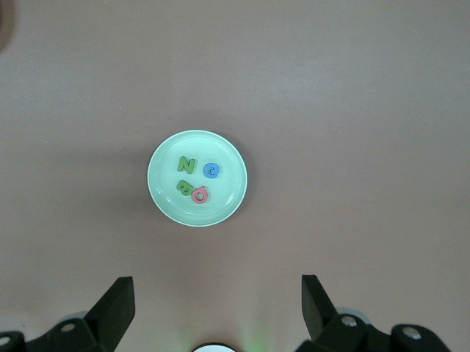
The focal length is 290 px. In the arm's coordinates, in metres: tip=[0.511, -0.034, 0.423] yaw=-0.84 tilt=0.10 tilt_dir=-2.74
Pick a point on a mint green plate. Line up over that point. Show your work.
Mint green plate: at (204, 147)
Where the gripper would land: (235, 163)
Gap right in the image ≈ -0.062 m
Gap up in the image ≈ 0.033 m
Image right, in the arm's axes = (cos(yaw), sin(yaw)) = (cos(-0.84), sin(-0.84)) = (0.667, -0.745)
Image up, in the arm's axes = (-sin(yaw), cos(yaw)) = (0.745, 0.667)
Move = gap right * image right + gap up * image up = -0.062 * (0.667, -0.745) + 0.033 * (0.745, 0.667) = (-0.017, 0.068) m
Goal = tip + move = (0.511, -0.034) + (-0.017, 0.068) = (0.494, 0.034) m
Length of the move = sqrt((-0.017)^2 + 0.068^2) = 0.070 m
Already lined up (within 0.02 m)? 0.070 >= 0.02, so no
